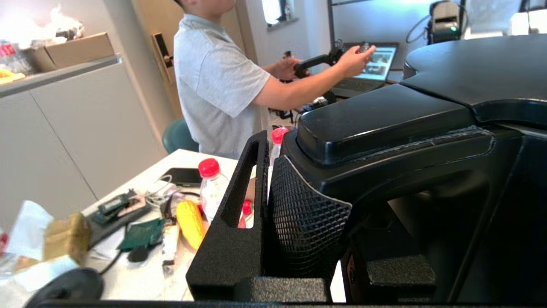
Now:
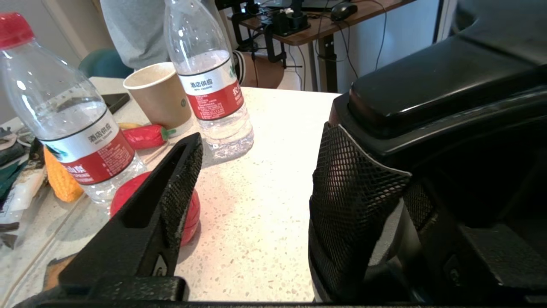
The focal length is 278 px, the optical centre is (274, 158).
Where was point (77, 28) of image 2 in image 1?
[148, 98]
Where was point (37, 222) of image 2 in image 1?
[178, 260]
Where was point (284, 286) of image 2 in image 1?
out of view
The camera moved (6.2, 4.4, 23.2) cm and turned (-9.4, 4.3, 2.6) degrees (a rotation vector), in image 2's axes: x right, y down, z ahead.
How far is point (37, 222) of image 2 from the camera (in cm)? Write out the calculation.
Same point in image 1: (178, 260)
Lens distortion: small
Corrected for the turn = (178, 260) rotated by (9.4, -4.3, -2.6) degrees = (163, 217)
Disparity in x = 163 - 37 = 126 px
Pixels from centre = 163 - 274 = -111 px
Depth = (focal length × move right - pixels from centre × move ahead) / disparity = (278 × 6.2 - (-111) × 23.2) / 126 = (1723.6 - (-2575.2)) / 126 = 4298.8 / 126 = 34.1 cm
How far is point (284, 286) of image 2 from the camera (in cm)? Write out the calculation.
Same point in image 1: out of view, so can't triangulate
Depth ≈ 22.8 cm
